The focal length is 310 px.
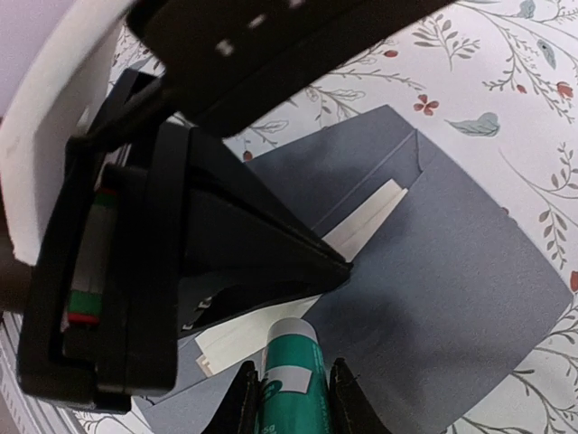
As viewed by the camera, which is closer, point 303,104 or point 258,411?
point 258,411

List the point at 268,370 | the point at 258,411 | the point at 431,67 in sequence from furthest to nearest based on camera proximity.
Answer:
1. the point at 431,67
2. the point at 268,370
3. the point at 258,411

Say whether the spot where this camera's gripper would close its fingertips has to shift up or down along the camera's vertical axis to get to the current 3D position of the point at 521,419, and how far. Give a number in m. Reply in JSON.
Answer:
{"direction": "down", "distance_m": 0.040}

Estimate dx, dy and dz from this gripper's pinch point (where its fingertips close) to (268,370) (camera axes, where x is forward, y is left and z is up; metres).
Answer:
(-0.006, 0.008, 0.004)

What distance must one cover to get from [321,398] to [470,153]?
0.121 meters

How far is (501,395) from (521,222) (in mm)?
77

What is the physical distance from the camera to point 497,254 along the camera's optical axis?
11.1 cm

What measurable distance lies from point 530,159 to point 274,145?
0.429 feet

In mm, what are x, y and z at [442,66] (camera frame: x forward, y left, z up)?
(138, -81, 80)

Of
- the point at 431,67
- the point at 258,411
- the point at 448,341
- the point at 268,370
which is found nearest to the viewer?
the point at 258,411

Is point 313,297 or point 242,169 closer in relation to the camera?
point 242,169

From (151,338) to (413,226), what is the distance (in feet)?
0.369

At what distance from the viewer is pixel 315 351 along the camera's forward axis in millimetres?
99

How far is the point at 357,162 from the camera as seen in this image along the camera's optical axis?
0.462 ft

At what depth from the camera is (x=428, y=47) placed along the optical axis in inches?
5.63

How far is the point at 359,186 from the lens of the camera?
0.138m

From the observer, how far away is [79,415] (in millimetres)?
163

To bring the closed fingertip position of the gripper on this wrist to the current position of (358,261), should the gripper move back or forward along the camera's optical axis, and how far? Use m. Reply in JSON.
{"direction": "forward", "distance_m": 0.037}

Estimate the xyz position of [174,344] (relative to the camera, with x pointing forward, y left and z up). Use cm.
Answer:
(4.6, 1.9, -2.2)

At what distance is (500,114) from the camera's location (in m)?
0.123

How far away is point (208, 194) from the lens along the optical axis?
0.074 meters

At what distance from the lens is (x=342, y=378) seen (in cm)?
7.8

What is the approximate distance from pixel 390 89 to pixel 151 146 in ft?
0.400

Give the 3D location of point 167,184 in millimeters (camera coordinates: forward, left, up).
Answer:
(67, 28, 7)

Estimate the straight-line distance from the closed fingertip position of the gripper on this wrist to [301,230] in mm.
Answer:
48
